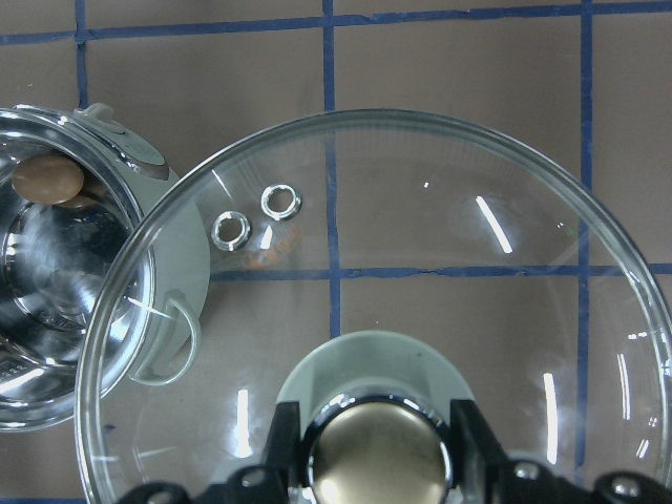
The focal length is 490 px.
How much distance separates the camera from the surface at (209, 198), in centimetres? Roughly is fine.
About 21 centimetres.
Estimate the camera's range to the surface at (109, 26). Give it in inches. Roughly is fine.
About 18 inches.
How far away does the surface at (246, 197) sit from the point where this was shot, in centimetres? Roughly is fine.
About 22 centimetres.
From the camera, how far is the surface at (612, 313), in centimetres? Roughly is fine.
About 45 centimetres.
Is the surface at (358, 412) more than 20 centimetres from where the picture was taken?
No.
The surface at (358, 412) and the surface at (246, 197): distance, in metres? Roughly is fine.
About 0.12 metres.
